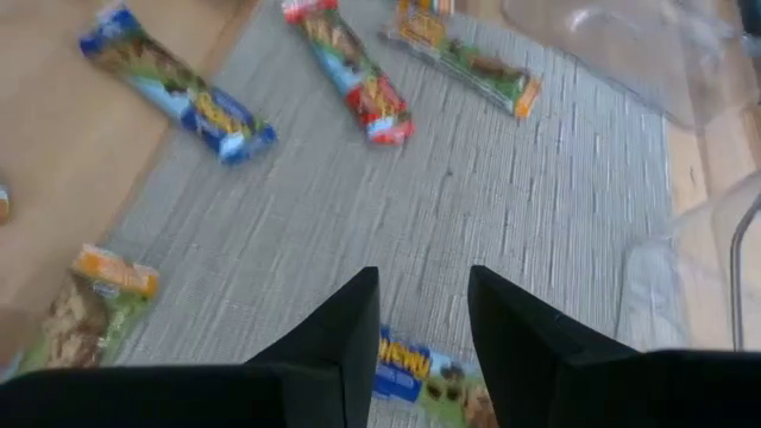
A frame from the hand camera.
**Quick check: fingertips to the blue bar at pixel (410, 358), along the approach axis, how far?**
6.8 centimeters

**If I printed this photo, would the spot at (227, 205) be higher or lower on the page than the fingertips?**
higher

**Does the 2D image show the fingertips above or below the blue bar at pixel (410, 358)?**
above

